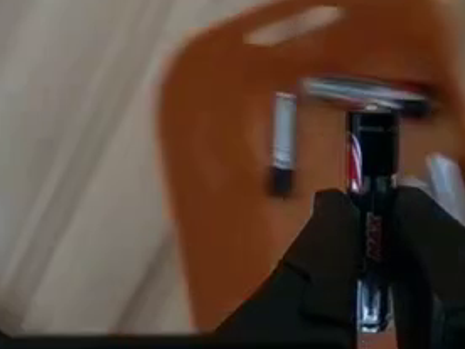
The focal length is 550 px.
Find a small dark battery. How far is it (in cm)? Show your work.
Pixel: (373, 123)
Opposite edges: (373, 108), (373, 331)
Apparent size = 331 - 108 = 223 px
True size ≈ 3.8 cm
Depth = focal length × true size / apparent size = 550 × 3.8 / 223 = 9.4 cm
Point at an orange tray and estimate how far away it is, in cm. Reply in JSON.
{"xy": [358, 26], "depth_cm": 19.2}
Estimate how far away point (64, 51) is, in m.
0.284
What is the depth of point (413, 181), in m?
0.214
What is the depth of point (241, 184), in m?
0.224
